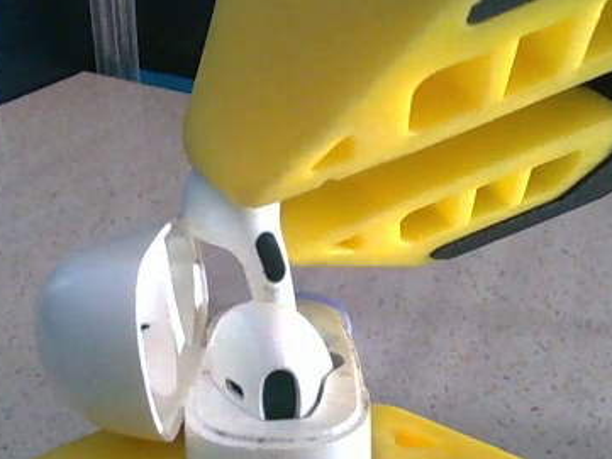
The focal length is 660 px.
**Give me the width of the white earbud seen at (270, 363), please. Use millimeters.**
around 13 mm

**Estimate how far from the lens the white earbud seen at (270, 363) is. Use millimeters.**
around 67 mm

